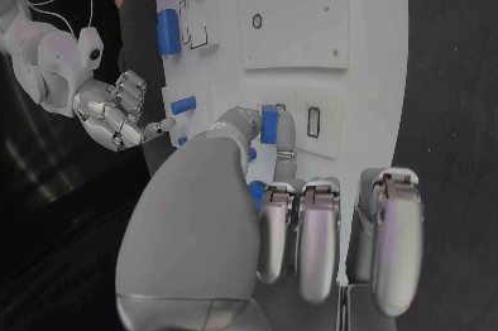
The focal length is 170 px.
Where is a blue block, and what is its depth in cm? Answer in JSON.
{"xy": [167, 28], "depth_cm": 22.6}
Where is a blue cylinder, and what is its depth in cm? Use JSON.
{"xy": [182, 105], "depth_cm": 23.4}
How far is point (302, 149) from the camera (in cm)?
17.1
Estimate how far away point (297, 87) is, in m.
0.151
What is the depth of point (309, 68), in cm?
14.6
